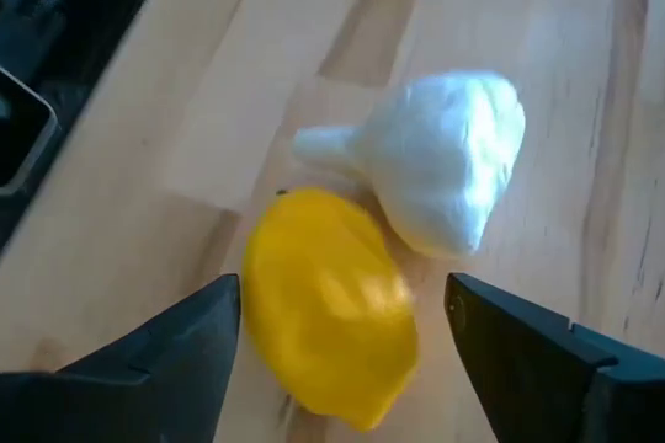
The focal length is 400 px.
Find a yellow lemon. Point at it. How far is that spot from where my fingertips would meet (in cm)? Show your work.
Where the fingertips would meet: at (351, 290), depth ≈ 10.9 cm
Yellow lemon: at (325, 293), depth ≈ 9.7 cm
Forward = object depth - fingertip depth = 9.7 - 10.9 = -1.2 cm
Right of the fingertips ≈ -0.7 cm
Down from the fingertips ≈ -0.1 cm
Distance = √(forward² + right² + down²) = √((-1.2)² + (-0.7)² + (-0.1)²) = 1.4 cm
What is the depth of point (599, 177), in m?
0.141
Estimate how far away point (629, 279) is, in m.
0.130
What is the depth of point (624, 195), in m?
0.138
